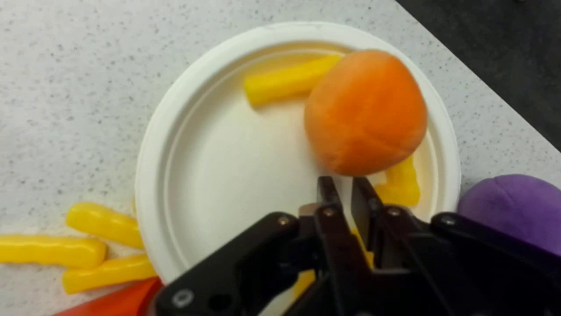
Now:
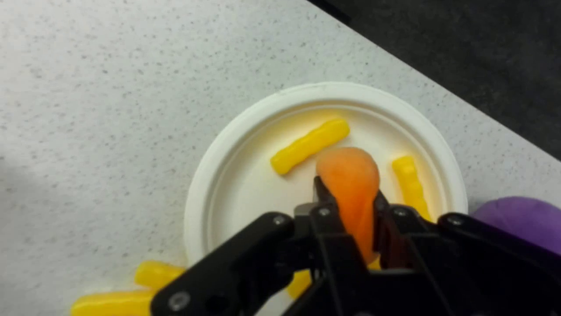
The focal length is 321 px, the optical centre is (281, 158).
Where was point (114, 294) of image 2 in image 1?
[40, 238]
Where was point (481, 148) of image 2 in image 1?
[479, 123]
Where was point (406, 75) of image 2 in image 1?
[410, 29]
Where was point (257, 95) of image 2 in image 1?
[241, 24]
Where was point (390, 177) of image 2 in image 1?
hidden
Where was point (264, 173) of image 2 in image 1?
[238, 114]
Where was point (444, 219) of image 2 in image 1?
on the gripper
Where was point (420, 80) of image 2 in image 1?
[425, 37]
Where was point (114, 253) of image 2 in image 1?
[46, 189]
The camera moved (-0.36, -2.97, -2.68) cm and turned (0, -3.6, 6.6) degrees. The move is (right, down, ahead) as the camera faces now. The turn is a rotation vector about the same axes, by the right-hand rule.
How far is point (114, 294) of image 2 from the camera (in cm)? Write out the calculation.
Match in image 1: (40, 238)
Lens distortion: small
With the camera's turn undone = (40, 238) rotated by (0, 3.6, -6.6) degrees = (80, 260)
Parallax in x = 80 − 114 = -34 px
Pixels from centre = 80 − 281 = -201 px
Depth = (focal length × move right − pixels from centre × move ahead) / parallax = (321 × (-0.36) − (-201) × (-2.68)) / (-34) = (-115.56 − 538.68) / (-34) = -654.24 / (-34) = 19.2 cm
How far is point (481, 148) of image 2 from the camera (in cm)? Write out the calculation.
Match in image 1: (479, 123)
Lens distortion: small
With the camera's turn undone = (479, 123) rotated by (0, 3.6, -6.6) degrees = (502, 97)
Parallax in y = 97 − 148 = -51 px
Pixels from centre = 97 − 158 = -61 px
Depth = (focal length × move down − pixels from centre × move ahead) / parallax = (321 × (-2.97) − (-61) × (-2.68)) / (-51) = (-953.37 − 163.48) / (-51) = -1116.85 / (-51) = 21.9 cm
